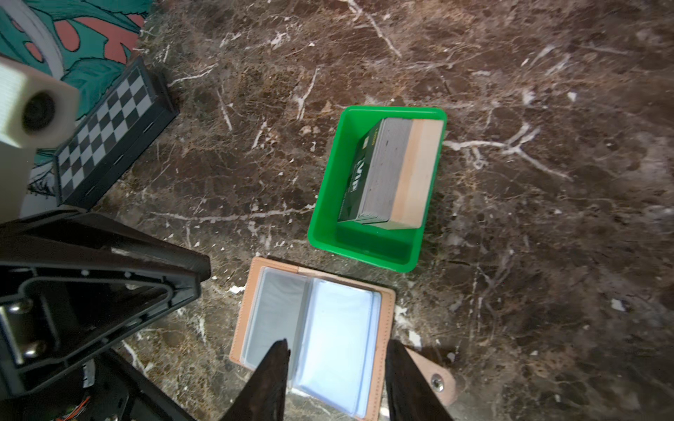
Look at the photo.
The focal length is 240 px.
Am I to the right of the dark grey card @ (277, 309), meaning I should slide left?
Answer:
yes
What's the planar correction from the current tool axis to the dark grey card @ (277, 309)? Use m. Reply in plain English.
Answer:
To line the gripper up with the dark grey card @ (277, 309) in its own frame, it should move 0.055 m left and 0.097 m down.
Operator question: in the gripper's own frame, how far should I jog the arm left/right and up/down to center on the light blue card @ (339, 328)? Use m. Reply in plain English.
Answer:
In the gripper frame, pointing the fingers straight at the light blue card @ (339, 328) calls for a shift of 0.007 m right and 0.094 m down.
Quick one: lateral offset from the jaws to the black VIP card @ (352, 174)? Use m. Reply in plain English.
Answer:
Laterally, the black VIP card @ (352, 174) lies away from the gripper tips by 0.021 m right.
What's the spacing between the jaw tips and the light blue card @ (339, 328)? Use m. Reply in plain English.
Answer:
The separation between the fingertips and the light blue card @ (339, 328) measures 0.130 m.
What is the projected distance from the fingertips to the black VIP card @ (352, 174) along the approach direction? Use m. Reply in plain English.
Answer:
Only counting the approach direction, the black VIP card @ (352, 174) is forward of the fingertip plane by 0.171 m.
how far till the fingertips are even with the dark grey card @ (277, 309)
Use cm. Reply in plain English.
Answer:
The dark grey card @ (277, 309) lies ahead of the gripper tips, along the gripper axis, by 11.3 cm.
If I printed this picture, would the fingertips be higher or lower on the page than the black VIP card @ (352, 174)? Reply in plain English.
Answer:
In the picture, the fingertips appear lower than the black VIP card @ (352, 174).
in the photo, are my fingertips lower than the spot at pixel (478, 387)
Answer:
No.
